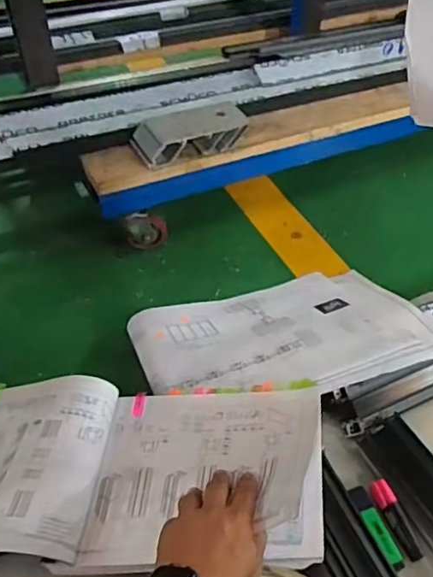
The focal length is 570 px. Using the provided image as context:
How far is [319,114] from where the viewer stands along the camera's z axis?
108.0cm

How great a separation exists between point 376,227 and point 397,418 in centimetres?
48.0

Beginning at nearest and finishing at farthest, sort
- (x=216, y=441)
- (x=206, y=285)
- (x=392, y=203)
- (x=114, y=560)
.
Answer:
1. (x=114, y=560)
2. (x=216, y=441)
3. (x=206, y=285)
4. (x=392, y=203)

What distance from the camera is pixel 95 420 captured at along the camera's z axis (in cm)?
68.9

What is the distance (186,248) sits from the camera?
109.2 centimetres

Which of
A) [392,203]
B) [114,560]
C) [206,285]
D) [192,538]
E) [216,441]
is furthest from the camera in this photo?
[392,203]

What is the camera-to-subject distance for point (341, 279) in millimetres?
1020

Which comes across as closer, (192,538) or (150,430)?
(192,538)

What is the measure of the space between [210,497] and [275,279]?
529mm

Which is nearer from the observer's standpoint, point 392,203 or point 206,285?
point 206,285

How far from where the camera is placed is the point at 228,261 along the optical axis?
42.16 inches

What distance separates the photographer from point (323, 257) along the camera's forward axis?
1062 millimetres

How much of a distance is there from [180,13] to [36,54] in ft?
1.165

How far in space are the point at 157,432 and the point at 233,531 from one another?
206mm

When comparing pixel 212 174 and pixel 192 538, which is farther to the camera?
pixel 212 174

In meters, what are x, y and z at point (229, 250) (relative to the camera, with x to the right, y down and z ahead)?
(0.032, -0.067, 1.091)

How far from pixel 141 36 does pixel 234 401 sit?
89.2cm

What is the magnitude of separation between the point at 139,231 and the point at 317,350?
39.6cm

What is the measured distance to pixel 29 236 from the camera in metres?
1.133

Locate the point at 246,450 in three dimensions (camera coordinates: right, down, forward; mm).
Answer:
(38, 191, 654)

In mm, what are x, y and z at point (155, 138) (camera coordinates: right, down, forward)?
(-91, -237, 972)

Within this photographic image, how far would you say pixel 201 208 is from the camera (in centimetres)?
116.0

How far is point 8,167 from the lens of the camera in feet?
4.091
